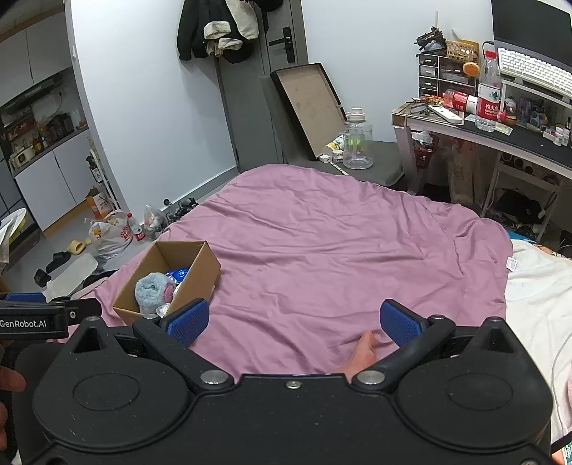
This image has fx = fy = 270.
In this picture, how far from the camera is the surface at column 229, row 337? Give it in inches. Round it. 17
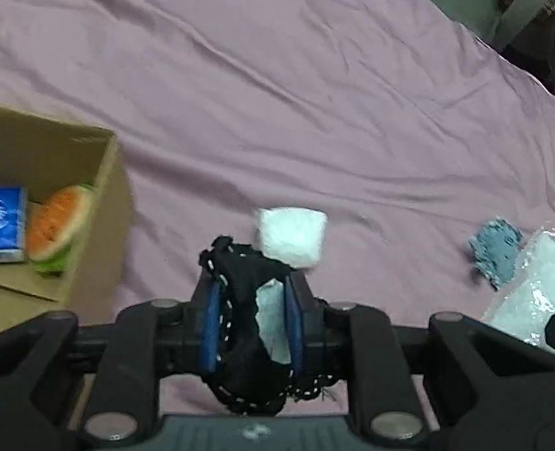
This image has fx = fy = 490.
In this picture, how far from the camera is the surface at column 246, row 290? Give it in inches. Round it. 5
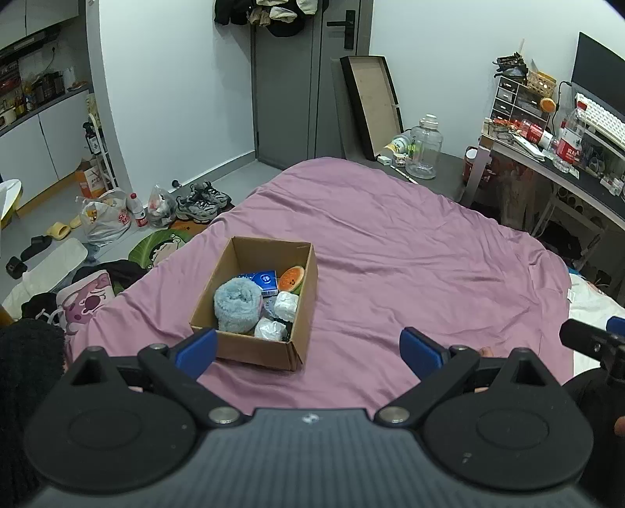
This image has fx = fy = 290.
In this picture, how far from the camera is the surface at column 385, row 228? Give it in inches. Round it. 27
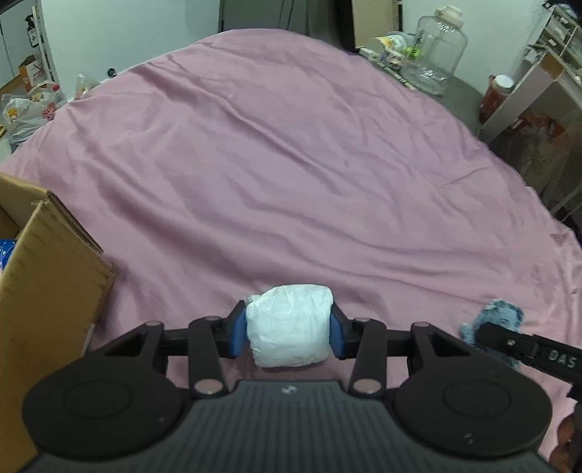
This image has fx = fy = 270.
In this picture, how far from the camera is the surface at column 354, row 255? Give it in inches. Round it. 8
